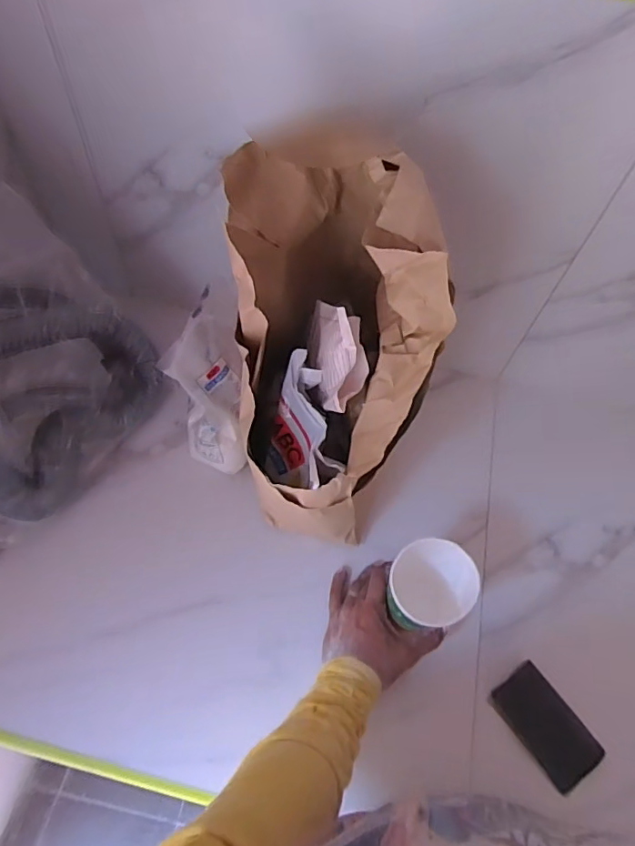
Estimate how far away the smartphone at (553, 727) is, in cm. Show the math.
Edge pixels: (507, 678), (587, 776)
Actual size across the view ≈ 14.0 cm
Size in pixels = √((587 − 507)² + (776 − 678)²) = 127 px
Focal length ≈ 520 px
Distance = focal length × actual size / size in pixels = 520 × 14.0 / 127 = 57.3 cm
